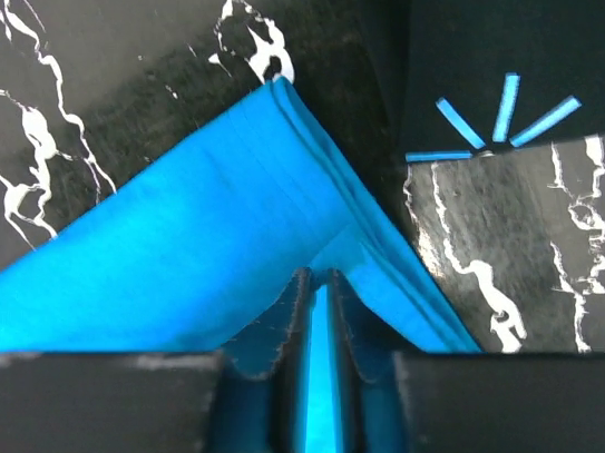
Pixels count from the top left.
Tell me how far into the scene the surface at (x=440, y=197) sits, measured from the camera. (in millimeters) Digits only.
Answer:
179
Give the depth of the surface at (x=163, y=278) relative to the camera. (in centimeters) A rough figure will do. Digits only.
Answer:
20
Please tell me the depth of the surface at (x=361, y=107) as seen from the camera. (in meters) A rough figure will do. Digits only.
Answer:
0.17
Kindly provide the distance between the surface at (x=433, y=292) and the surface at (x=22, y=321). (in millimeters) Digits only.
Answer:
195
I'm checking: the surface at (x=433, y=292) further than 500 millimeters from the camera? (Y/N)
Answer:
N
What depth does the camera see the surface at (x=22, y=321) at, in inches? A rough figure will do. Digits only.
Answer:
8
